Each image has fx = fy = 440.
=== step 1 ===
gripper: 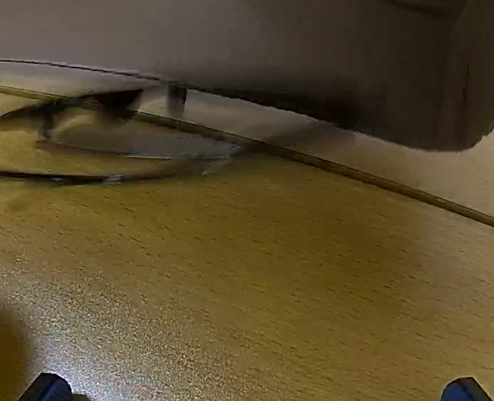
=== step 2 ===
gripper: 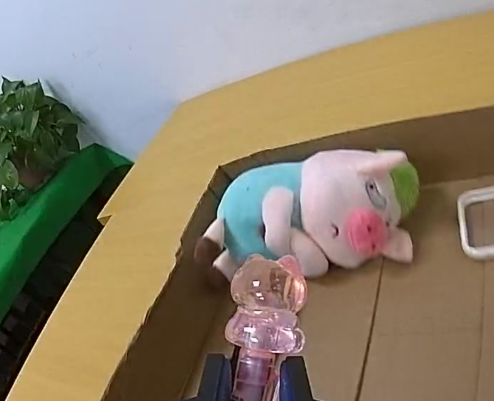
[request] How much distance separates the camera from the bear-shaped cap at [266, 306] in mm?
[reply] 117mm.
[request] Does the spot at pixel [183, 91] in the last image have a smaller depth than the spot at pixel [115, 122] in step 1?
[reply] No.
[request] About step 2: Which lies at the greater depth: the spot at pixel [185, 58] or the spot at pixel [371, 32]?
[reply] The spot at pixel [185, 58].
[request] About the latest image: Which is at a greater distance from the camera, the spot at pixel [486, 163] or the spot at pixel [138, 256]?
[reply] The spot at pixel [138, 256].
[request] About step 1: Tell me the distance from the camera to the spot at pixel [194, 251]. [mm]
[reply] 145mm.
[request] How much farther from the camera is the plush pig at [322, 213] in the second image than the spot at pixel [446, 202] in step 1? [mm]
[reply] 193mm.
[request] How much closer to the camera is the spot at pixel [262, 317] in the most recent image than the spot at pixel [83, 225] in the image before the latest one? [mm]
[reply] 39mm.
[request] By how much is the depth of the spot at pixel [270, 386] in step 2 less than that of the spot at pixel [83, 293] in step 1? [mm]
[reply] 22mm.
